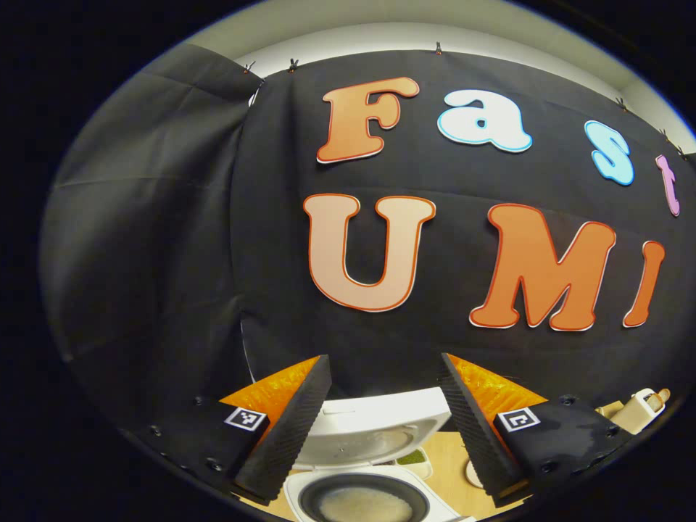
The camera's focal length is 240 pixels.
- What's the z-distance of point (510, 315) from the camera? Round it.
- 40 centimeters
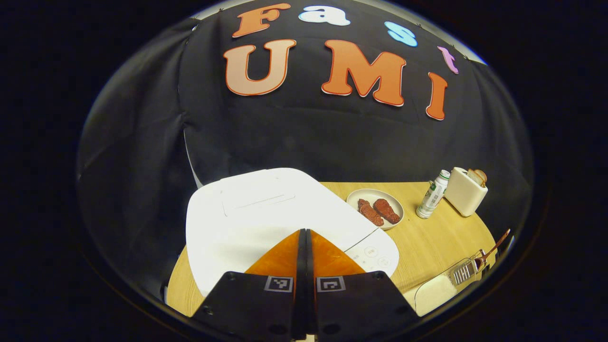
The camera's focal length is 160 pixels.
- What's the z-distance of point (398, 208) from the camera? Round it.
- 44 centimeters
